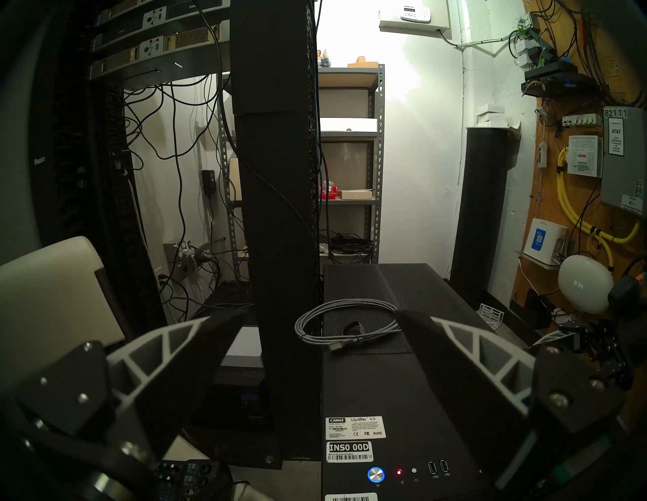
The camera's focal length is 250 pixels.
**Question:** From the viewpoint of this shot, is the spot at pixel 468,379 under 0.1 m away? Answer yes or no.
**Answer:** yes

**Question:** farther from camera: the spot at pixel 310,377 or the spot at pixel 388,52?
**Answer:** the spot at pixel 388,52

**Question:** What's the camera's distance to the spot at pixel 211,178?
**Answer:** Roughly 1.67 m from the viewpoint.

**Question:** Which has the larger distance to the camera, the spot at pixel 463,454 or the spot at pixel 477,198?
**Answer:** That would be the spot at pixel 477,198.

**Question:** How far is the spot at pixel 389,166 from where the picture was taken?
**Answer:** Roughly 1.68 m.

